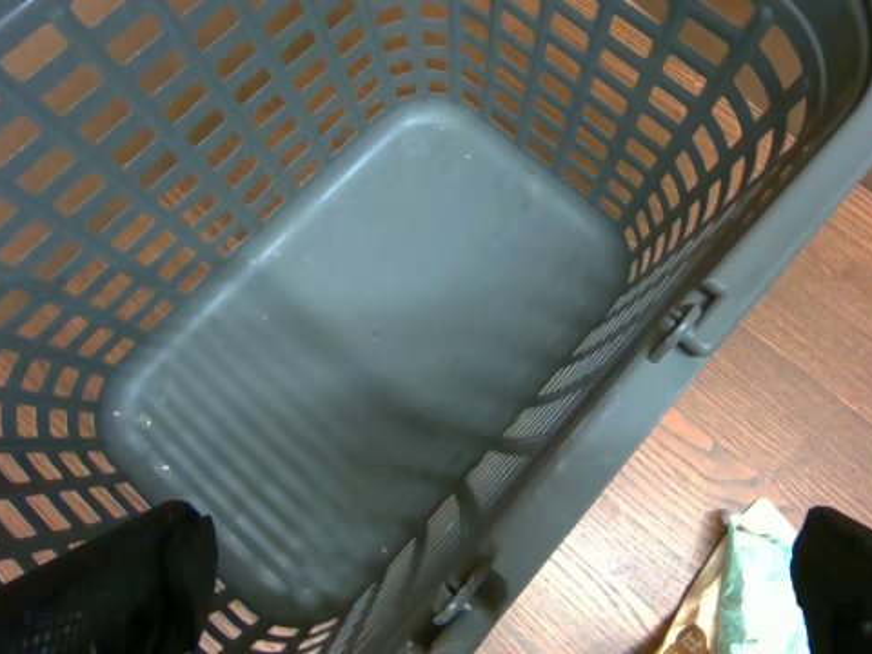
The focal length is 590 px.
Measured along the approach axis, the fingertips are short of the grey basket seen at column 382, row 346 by 0.31 metres.
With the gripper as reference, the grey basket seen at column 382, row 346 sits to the left.
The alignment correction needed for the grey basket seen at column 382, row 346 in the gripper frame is 0.08 metres to the left and 0.13 metres down.
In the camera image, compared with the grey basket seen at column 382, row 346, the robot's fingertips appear lower.
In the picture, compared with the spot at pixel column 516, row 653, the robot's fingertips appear higher.
